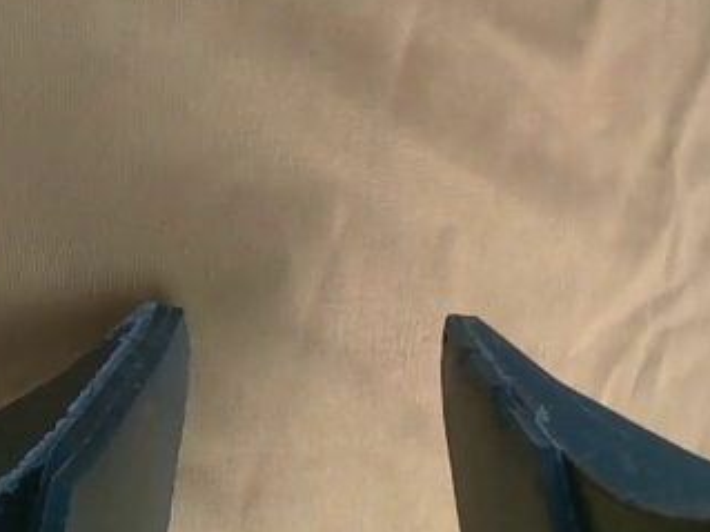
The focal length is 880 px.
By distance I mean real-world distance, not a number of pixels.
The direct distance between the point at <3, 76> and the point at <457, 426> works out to 8.8 cm.
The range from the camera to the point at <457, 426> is 13.7 cm.
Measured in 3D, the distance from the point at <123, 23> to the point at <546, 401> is 9.1 cm.
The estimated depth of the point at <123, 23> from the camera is 14.1 cm.
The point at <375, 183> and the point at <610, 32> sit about 9.1 cm from each other.
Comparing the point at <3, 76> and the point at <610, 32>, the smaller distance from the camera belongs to the point at <3, 76>.
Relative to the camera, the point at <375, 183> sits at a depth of 18.2 cm.
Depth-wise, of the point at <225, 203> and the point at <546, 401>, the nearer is the point at <546, 401>.
